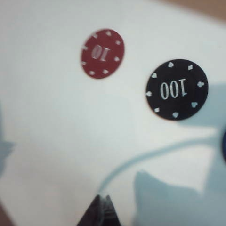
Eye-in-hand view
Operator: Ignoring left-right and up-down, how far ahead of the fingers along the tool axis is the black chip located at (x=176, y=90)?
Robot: 6 cm
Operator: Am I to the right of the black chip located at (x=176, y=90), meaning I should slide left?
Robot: No
